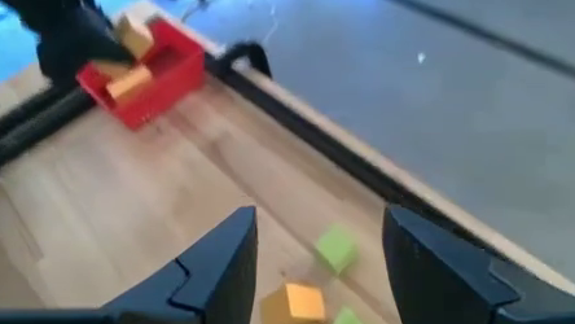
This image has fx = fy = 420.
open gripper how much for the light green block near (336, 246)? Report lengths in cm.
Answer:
3.6 centimeters
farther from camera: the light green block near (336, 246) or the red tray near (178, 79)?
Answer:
the red tray
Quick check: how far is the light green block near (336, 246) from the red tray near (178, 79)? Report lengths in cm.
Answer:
32.1 centimeters
